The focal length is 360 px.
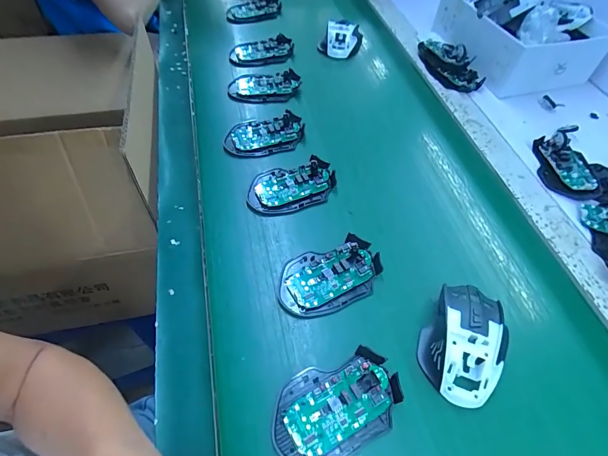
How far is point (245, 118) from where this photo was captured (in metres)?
0.552

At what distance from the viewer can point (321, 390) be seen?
323 mm

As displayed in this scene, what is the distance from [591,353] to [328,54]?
1.931 ft

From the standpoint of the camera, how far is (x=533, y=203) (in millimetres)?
479

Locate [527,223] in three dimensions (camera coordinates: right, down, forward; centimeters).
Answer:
(28.5, -0.6, 46.5)

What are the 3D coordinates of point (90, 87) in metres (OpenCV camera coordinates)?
(-0.437, -0.286, 0.745)

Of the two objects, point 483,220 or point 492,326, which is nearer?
point 492,326

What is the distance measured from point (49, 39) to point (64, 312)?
1.957 ft

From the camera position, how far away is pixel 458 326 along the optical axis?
0.337 meters

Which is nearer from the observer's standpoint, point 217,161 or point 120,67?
point 217,161

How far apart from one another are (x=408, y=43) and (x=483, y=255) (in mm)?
483

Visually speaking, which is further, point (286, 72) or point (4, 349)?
point (286, 72)

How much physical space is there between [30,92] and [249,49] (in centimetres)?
47.8

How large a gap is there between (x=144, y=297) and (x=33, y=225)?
19.9cm

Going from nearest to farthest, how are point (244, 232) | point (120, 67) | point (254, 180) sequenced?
point (244, 232) < point (254, 180) < point (120, 67)

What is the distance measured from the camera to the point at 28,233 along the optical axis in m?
0.496

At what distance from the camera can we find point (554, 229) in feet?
1.491

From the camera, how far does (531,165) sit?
521 millimetres

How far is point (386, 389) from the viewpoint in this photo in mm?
326

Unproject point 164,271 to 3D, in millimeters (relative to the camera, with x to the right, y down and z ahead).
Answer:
(-151, 47, 395)

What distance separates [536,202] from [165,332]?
478mm

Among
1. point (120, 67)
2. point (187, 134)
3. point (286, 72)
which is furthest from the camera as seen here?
point (120, 67)

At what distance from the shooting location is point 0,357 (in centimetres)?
29.0
